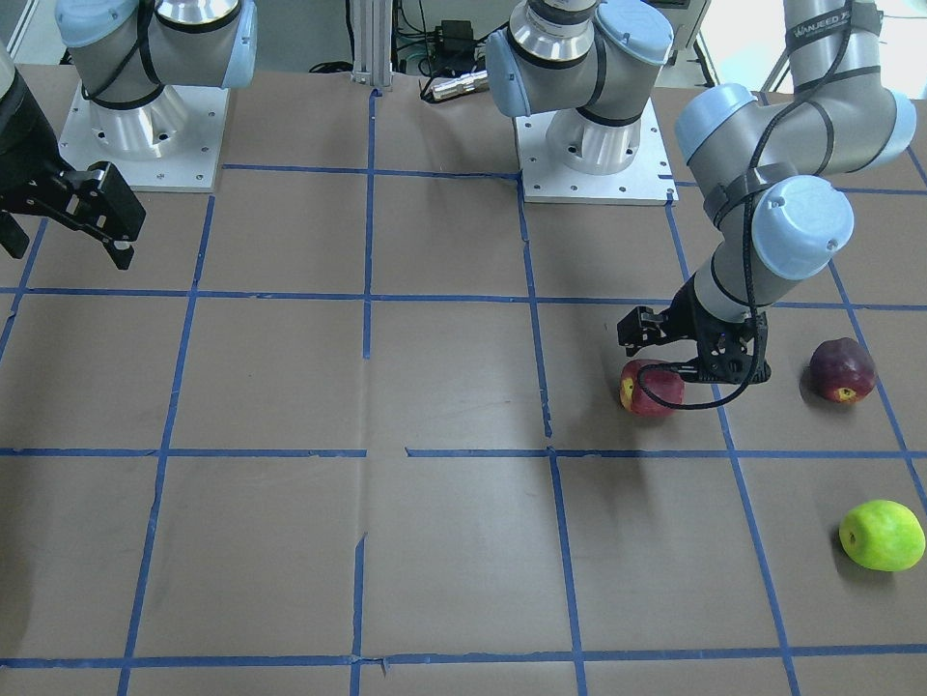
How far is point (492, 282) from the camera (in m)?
0.993
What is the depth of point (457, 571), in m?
0.789
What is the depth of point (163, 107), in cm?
103.8
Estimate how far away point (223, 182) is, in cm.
106.3
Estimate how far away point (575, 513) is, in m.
0.828
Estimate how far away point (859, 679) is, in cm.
74.7
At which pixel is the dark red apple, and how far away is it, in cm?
(841, 369), 87.2 cm
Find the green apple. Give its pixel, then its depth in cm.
(879, 536), 76.2 cm
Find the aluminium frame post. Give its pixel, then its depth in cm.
(372, 19), 108.9 cm
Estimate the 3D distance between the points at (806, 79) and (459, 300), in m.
0.496
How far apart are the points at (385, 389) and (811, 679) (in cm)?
59.3
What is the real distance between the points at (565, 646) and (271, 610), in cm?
33.1
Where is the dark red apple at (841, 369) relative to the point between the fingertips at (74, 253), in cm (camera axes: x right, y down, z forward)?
83.8, 10.5, 30.4
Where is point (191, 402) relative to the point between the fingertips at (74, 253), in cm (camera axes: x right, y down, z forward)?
-0.5, 14.8, 30.7
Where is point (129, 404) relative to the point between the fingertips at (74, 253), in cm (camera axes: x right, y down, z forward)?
-8.4, 15.0, 30.3
